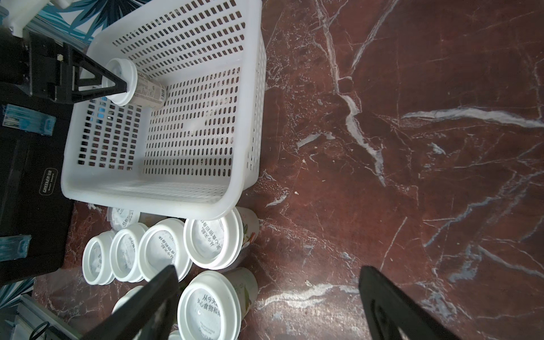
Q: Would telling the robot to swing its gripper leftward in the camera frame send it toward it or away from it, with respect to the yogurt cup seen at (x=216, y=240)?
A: toward it
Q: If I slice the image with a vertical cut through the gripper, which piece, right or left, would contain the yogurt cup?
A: left
